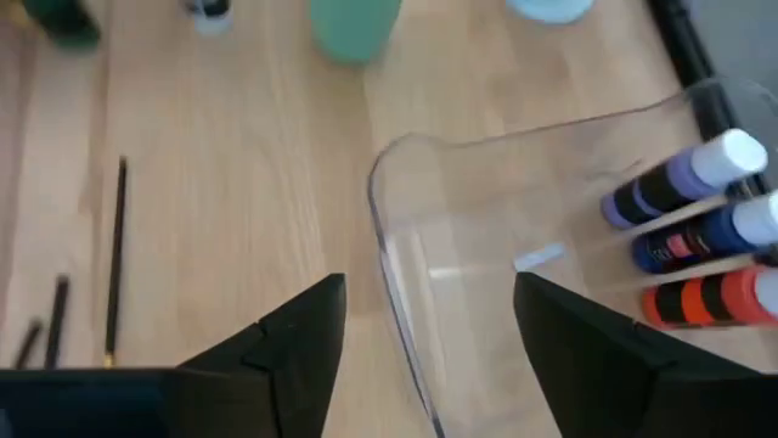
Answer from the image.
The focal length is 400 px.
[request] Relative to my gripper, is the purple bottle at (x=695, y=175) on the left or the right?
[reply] I'm going with right.
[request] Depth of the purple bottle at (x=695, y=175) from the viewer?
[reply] Its depth is about 23.4 cm.
